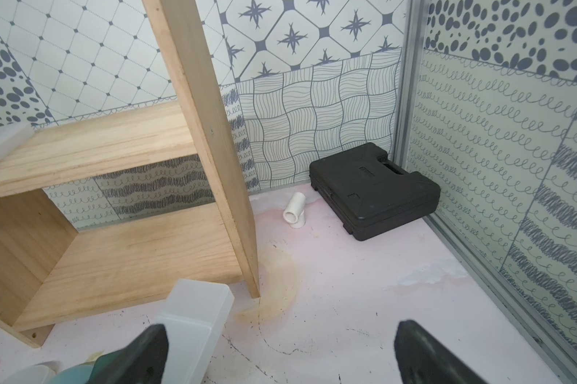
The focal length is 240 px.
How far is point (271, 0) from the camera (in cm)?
48.0
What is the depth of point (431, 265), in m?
0.42
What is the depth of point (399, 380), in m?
0.31
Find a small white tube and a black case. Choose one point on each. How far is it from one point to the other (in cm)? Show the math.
Small white tube: at (293, 214), depth ≈ 52.7 cm
Black case: at (378, 196), depth ≈ 48.0 cm
Offset across the image ≈ 16.8 cm
Depth offset = 52.7 - 48.0 = 4.7 cm
Total distance = sqrt(offset across the image^2 + depth offset^2) = sqrt(16.8^2 + 4.7^2) = 17.4 cm
